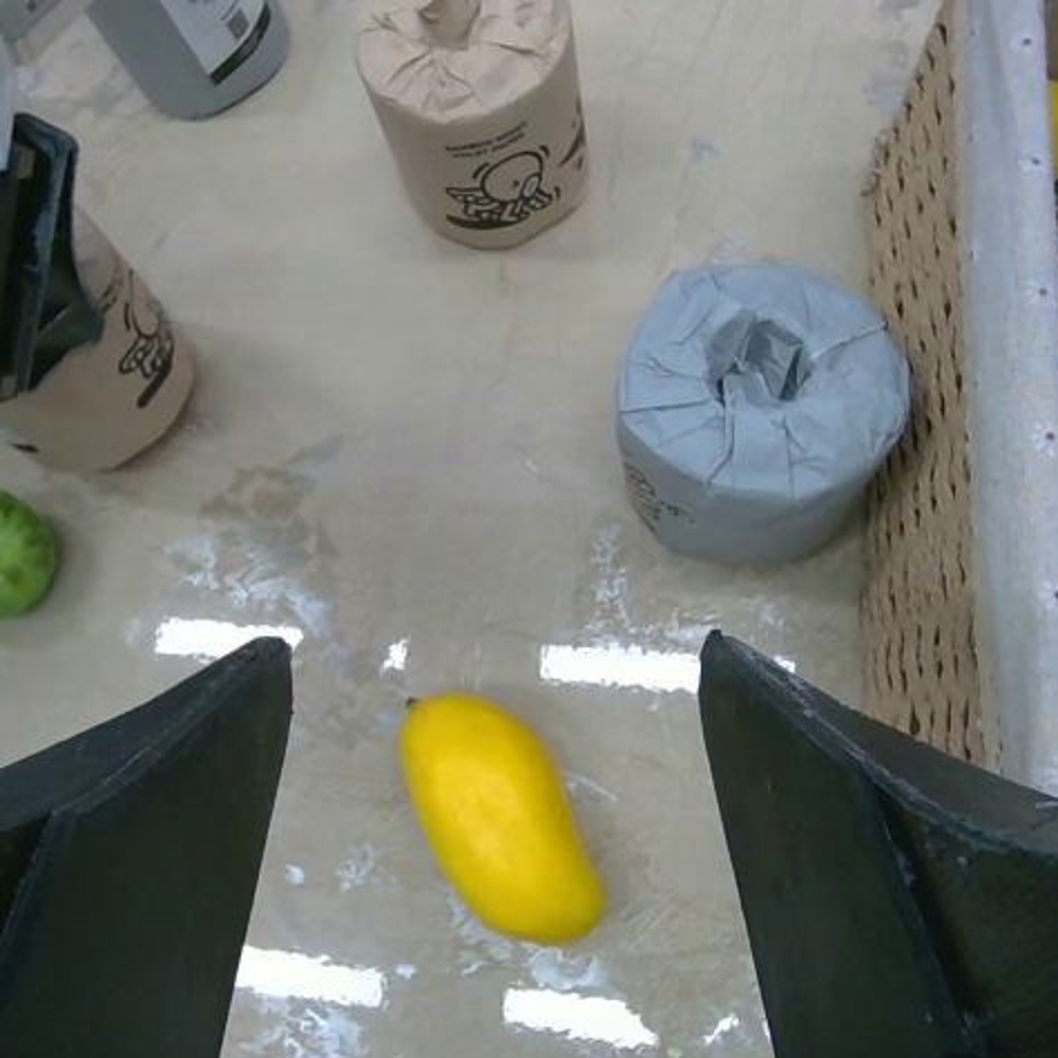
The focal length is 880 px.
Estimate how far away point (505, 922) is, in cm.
37.0
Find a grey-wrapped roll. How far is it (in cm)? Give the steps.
Position in the image: (762, 396)
Opposite edges: (619, 415), (907, 415)
Size in pixels = 907 - 619 = 288 px
Real size ~ 10.7 cm
Distance from the camera = focal length * real size / size in pixels = 880 * 10.7 / 288 = 32.7 cm
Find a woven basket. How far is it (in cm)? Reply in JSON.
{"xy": [976, 581], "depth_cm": 27.2}
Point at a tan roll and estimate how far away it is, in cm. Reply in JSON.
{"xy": [469, 79], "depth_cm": 40.1}
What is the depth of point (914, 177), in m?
0.399
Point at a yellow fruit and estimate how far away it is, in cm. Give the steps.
Position in the image: (485, 780)
Opposite edges: (451, 695), (544, 942)
Size in pixels = sqrt((544 - 451)**2 + (942 - 695)**2) = 264 px
Real size ~ 11.1 cm
Distance from the camera = focal length * real size / size in pixels = 880 * 11.1 / 264 = 37.0 cm
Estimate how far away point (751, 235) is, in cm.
48.4
